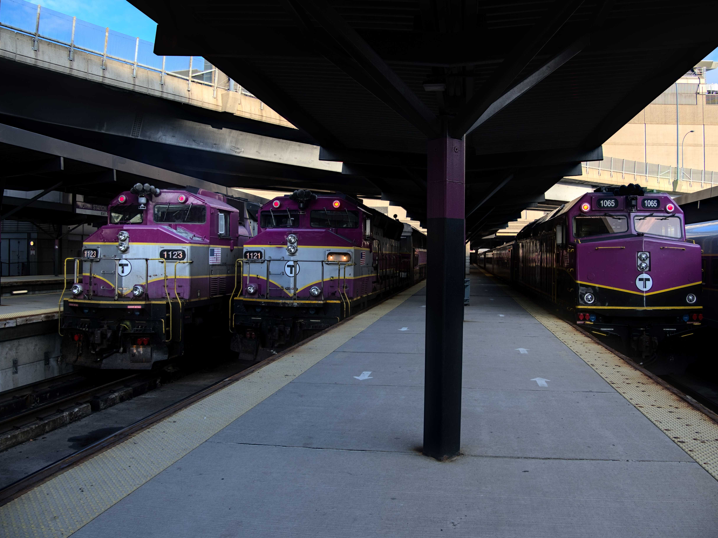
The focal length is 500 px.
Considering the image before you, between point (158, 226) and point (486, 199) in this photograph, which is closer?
point (158, 226)

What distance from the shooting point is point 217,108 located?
20733mm

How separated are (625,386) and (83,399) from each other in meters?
8.68

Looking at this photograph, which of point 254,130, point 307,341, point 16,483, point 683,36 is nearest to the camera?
point 16,483

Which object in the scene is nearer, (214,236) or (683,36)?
(683,36)

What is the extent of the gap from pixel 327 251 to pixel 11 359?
22.8ft

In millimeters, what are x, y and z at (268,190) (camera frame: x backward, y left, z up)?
(-33111, 6011, 5222)

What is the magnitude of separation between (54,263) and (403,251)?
52.2ft

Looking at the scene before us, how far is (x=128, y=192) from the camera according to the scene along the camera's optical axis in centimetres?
1103

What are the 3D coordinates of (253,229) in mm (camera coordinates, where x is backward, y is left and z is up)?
(-14368, 3021, 1135)

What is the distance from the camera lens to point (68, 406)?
8437 mm

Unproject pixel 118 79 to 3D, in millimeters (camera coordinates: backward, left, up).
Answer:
(-18333, 8804, 6928)

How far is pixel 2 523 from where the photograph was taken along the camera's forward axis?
317cm

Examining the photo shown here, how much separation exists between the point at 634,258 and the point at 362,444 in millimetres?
7634

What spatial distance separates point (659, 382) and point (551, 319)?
19.9 ft

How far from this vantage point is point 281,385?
21.0 feet

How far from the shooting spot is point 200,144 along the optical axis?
73.8ft

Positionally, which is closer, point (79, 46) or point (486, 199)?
point (486, 199)

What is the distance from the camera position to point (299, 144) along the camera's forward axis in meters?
24.0

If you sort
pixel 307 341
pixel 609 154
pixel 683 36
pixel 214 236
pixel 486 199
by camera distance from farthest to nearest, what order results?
1. pixel 609 154
2. pixel 486 199
3. pixel 214 236
4. pixel 307 341
5. pixel 683 36

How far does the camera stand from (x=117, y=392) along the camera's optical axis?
9.20 m

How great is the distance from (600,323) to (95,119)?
18951 millimetres

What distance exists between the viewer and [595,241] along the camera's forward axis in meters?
10.1
